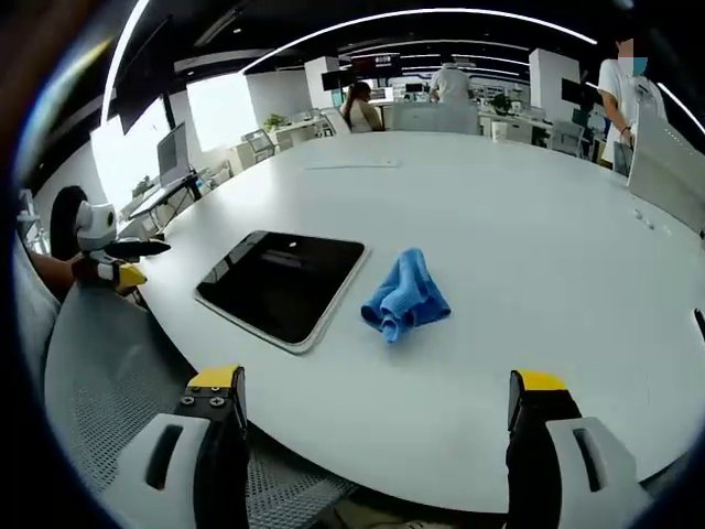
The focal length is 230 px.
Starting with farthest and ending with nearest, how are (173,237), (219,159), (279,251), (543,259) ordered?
(219,159), (173,237), (279,251), (543,259)

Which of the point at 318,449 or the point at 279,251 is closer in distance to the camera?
the point at 318,449

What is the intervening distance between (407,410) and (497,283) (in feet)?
0.52

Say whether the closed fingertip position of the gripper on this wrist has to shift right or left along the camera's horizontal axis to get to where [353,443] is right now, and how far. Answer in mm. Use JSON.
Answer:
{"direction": "left", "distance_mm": 20}

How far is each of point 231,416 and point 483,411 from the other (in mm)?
160

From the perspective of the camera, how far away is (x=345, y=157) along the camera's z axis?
70.5 cm

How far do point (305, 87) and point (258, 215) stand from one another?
606.8cm

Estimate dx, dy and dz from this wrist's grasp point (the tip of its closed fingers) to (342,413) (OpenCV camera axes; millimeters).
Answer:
(-28, 54, 20)

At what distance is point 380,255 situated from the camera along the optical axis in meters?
0.28

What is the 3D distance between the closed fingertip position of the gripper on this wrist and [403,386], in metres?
0.05

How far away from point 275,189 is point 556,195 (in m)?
0.70

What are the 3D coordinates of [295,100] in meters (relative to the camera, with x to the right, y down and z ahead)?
(-1.673, -4.047, 4.363)

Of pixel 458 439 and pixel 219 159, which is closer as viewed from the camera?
pixel 458 439

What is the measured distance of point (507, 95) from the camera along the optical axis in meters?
2.00

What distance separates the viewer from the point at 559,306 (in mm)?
179

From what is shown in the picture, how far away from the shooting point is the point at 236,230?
0.41 metres

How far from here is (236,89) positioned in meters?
3.13

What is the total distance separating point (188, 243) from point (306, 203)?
1.004 ft

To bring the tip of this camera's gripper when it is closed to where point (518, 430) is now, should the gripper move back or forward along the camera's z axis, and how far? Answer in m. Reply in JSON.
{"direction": "back", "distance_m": 0.068}

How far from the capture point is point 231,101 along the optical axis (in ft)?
10.48

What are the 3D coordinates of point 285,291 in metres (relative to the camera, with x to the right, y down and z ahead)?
(-0.089, 0.027, 0.250)

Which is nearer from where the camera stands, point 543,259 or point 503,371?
point 503,371

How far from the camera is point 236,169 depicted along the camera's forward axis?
3.67 m

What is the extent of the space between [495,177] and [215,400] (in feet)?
1.93

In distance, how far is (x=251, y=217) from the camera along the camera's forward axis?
1.453 ft

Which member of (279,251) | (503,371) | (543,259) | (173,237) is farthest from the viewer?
(173,237)

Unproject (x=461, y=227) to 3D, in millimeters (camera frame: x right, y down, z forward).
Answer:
(135, -57, 304)
